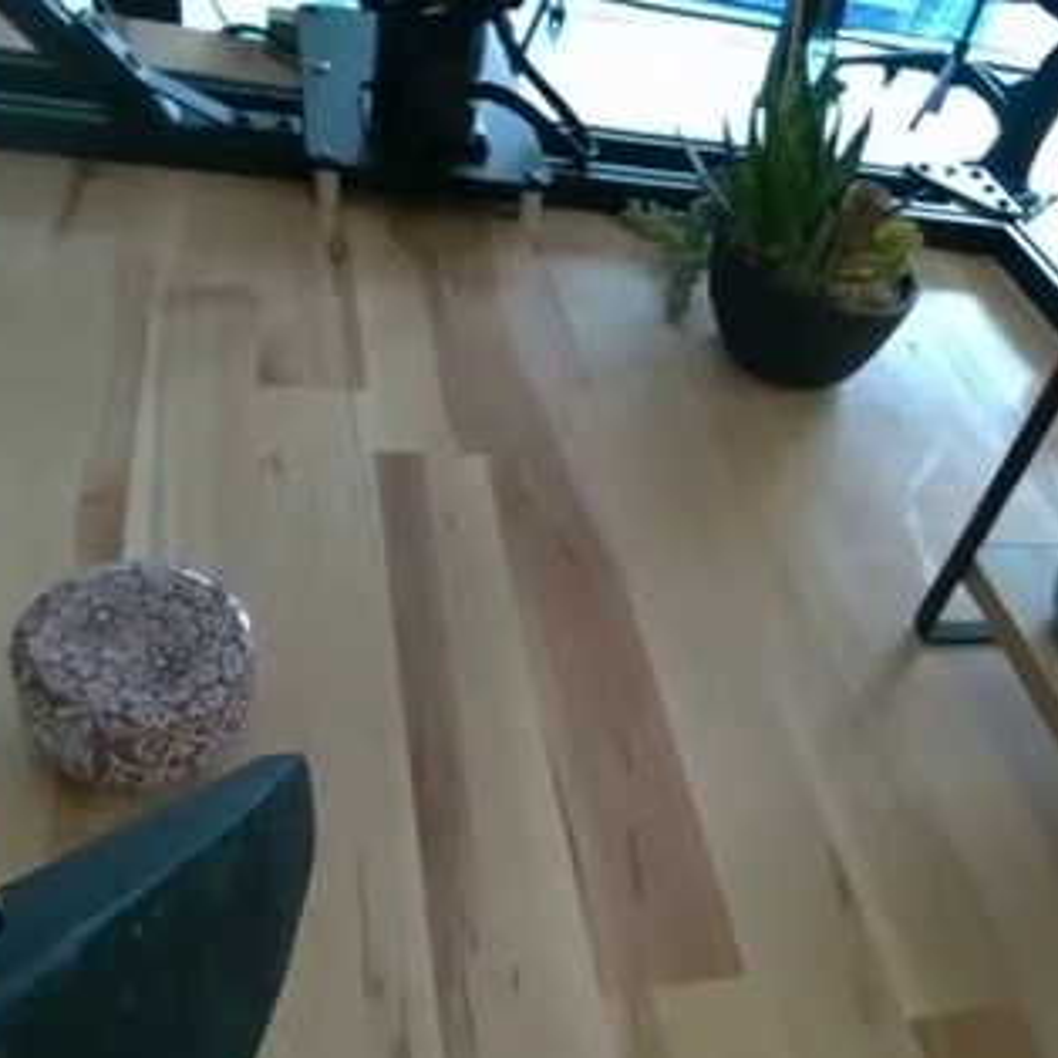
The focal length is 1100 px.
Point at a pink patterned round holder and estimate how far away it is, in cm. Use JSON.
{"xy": [133, 645], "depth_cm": 29.6}
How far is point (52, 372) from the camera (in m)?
0.424
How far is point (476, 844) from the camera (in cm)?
32.3
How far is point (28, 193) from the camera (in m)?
0.505
